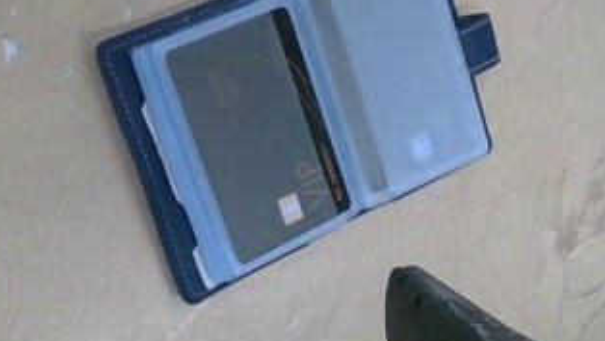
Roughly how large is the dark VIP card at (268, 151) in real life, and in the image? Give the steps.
Actual span ≈ 8.5 cm
Endpoints: (224, 30), (299, 236)
Apparent span = √((299 - 224)² + (236 - 30)²) = 219 px
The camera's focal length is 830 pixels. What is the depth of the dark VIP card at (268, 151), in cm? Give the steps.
Distance from the camera = focal length · actual span / apparent span = 830 · 8.5 / 219 = 32.2 cm
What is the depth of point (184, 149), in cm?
30.3
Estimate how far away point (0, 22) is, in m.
0.283
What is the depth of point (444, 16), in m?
0.342
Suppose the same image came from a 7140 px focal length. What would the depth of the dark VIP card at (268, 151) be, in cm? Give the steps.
Distance from the camera = focal length · actual span / apparent span = 7140 · 8.5 / 219 = 277.1 cm
